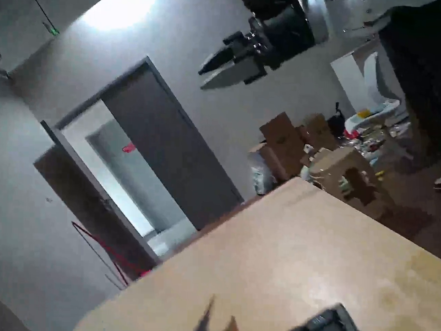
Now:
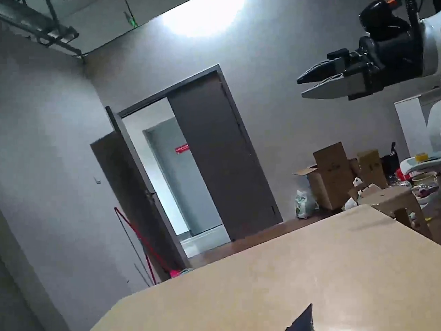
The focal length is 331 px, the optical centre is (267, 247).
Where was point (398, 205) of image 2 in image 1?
[348, 166]
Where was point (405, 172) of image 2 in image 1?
[351, 131]
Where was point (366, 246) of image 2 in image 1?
[294, 219]
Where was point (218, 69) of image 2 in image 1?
[147, 60]
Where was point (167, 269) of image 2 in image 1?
[138, 270]
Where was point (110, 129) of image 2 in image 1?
[50, 143]
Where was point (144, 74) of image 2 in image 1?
[75, 80]
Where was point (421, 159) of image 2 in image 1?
[363, 115]
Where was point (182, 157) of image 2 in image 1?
[131, 156]
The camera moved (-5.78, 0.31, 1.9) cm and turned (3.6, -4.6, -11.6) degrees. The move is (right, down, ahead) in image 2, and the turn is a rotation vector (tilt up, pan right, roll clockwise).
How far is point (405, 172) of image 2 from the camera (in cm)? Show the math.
In image 1: (351, 131)
Lens distortion: small
Without the rotation = (351, 131) rotated by (-3.6, 4.6, 11.6) degrees = (398, 173)
Disparity in x = 398 - 405 = -7 px, too small to triangulate
Depth: about 252.0 cm
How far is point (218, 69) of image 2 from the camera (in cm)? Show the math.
In image 1: (147, 60)
Lens distortion: too large to triangulate
Depth: about 397.9 cm
